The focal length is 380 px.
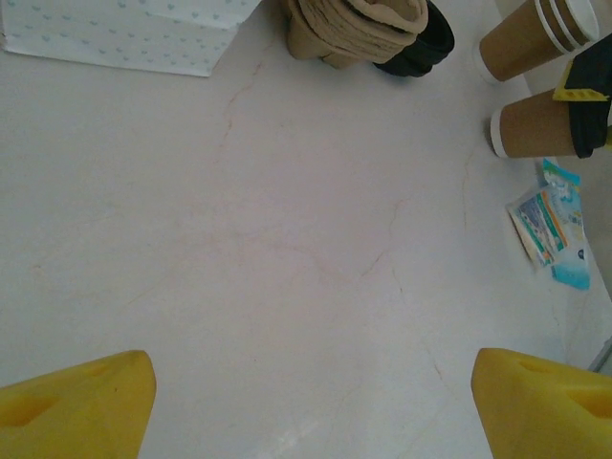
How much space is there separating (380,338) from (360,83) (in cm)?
23.0

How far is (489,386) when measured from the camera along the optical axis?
0.086m

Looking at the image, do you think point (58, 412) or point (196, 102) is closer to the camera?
point (58, 412)

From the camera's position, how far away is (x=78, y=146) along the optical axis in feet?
0.662

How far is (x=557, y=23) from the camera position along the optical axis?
0.422 m

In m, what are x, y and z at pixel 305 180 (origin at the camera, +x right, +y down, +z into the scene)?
(-0.001, -0.037, 0.286)

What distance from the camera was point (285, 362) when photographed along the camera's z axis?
23.9 cm

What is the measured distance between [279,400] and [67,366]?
0.118 m

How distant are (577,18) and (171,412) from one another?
0.540m

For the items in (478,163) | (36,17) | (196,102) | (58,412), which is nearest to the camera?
(58,412)

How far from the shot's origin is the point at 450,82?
453 mm

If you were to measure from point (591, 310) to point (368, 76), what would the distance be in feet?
1.500

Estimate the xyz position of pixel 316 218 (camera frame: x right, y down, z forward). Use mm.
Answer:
(8, -8, 283)

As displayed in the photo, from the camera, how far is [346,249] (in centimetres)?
29.2

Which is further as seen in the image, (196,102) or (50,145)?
(196,102)

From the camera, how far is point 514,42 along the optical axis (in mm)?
462

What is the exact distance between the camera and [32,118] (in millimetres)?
192
